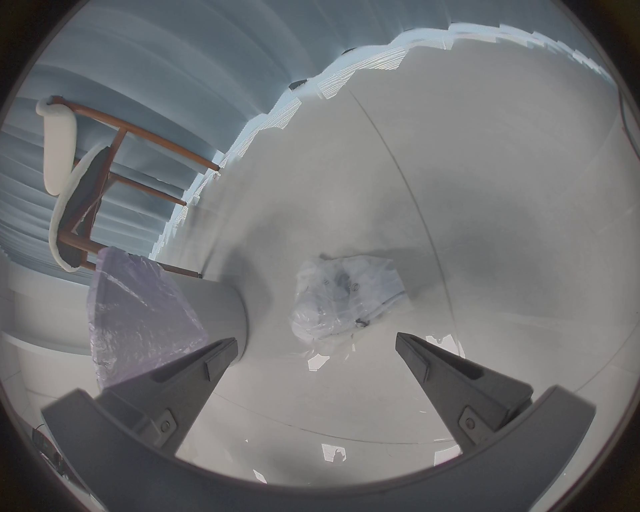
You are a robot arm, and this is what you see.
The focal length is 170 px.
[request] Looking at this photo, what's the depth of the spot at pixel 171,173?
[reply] 57.3 cm
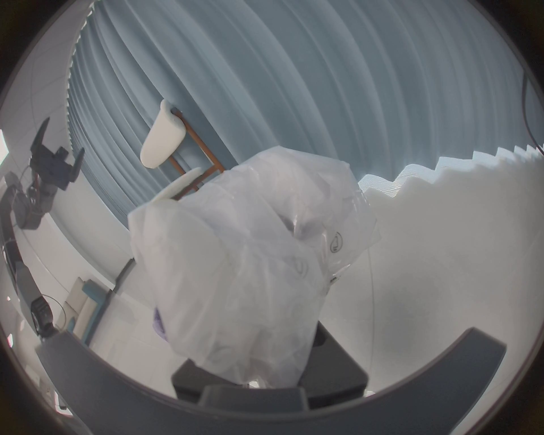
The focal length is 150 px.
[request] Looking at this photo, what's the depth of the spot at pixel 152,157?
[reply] 66.8 cm
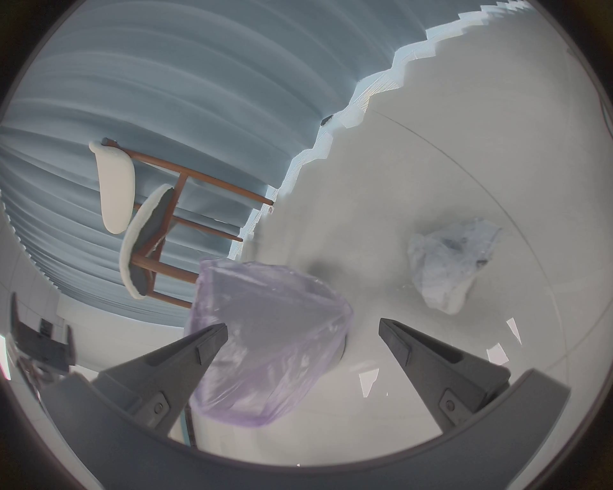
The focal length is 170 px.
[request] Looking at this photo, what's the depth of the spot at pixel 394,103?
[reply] 32.5 cm
